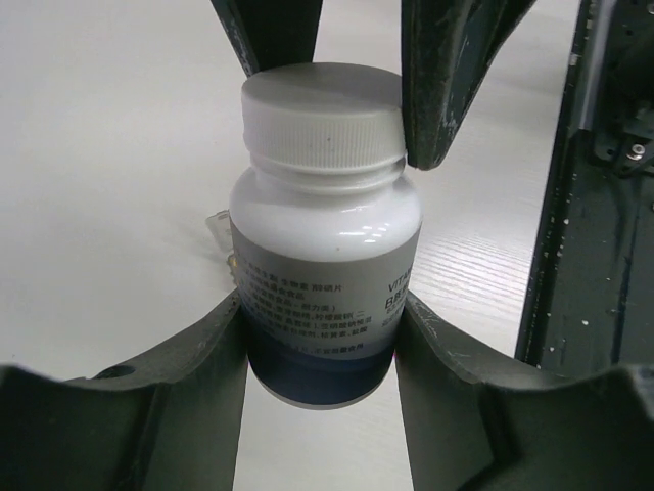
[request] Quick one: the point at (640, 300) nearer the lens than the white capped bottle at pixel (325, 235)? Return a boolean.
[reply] false
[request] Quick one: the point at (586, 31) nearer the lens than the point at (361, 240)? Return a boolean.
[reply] false
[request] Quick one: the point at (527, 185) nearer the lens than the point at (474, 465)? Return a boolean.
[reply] false
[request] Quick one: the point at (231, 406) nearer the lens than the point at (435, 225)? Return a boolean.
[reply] true
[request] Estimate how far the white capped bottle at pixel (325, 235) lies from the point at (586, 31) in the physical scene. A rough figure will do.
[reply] 0.49m
